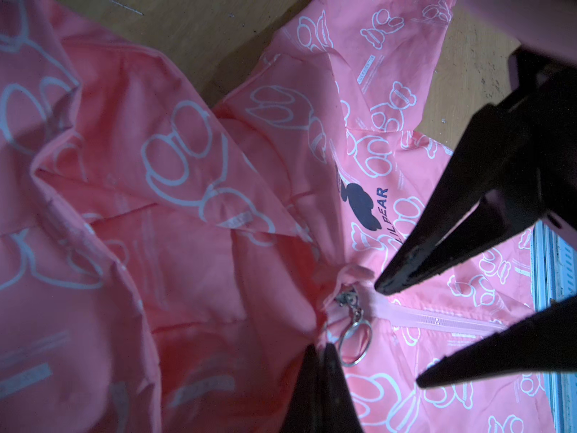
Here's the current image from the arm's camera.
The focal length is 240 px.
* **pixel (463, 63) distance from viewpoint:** 38.0 centimetres.
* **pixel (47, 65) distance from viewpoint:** 11.3 centimetres.
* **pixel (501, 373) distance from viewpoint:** 7.4 centimetres.
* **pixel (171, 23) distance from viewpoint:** 21.0 centimetres.
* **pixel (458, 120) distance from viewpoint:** 33.9 centimetres.
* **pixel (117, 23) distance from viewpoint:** 19.3 centimetres.
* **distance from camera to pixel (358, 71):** 23.6 centimetres.
